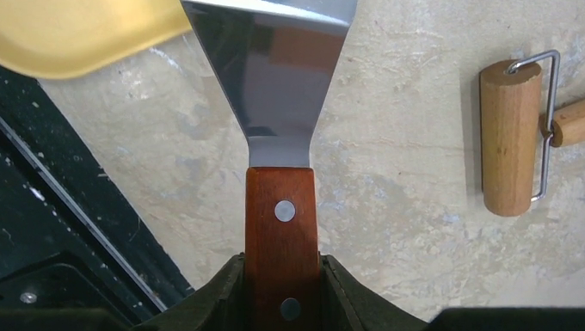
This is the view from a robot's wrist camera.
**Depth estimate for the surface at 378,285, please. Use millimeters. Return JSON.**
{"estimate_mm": 322}

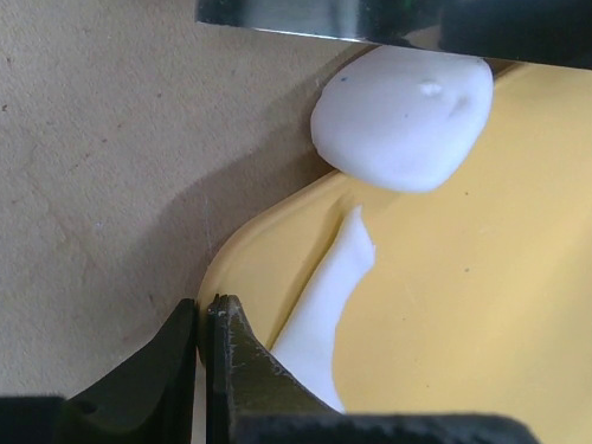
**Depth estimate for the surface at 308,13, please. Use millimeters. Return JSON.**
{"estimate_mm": 130}

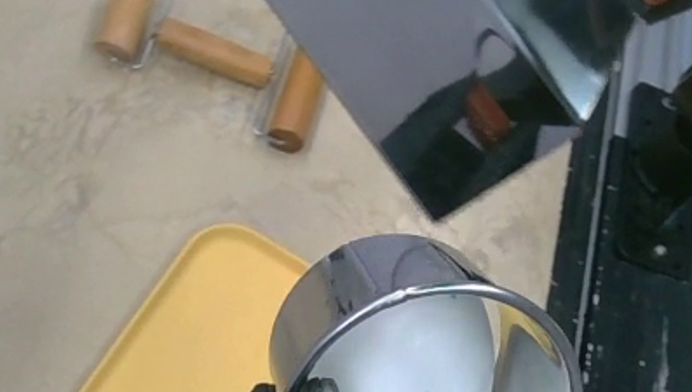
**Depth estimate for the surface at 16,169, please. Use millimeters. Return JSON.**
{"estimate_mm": 515}

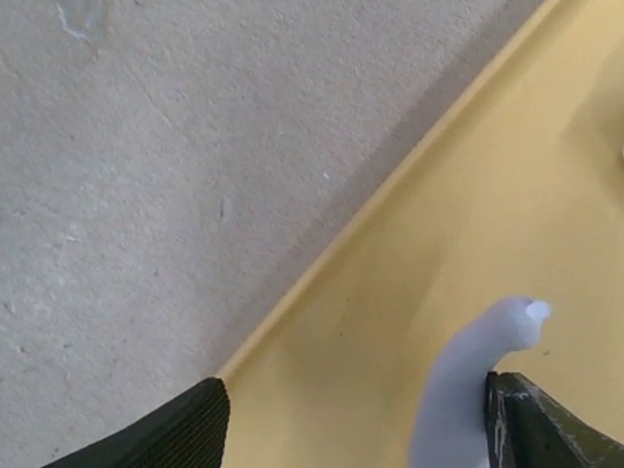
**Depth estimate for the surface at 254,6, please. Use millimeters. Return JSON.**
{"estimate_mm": 171}

